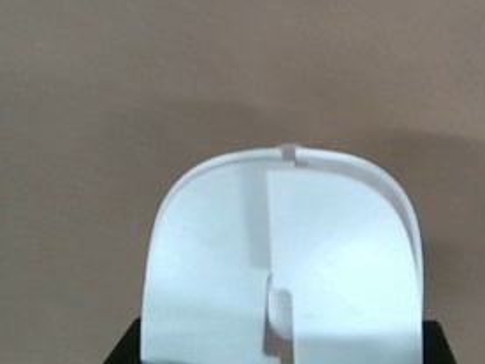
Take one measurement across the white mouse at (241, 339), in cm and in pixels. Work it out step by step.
Actual size ≈ 5.2 cm
Edges: (143, 339), (420, 339)
Apparent size = 420 - 143 = 277 px
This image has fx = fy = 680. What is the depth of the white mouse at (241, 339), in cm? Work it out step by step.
Distance = focal length · actual size / apparent size = 680 · 5.2 / 277 = 12.8 cm
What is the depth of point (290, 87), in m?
0.172
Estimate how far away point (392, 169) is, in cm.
17.4
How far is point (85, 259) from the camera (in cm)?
19.4
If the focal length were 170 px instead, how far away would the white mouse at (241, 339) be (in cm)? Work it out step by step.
Distance = focal length · actual size / apparent size = 170 · 5.2 / 277 = 3.2 cm
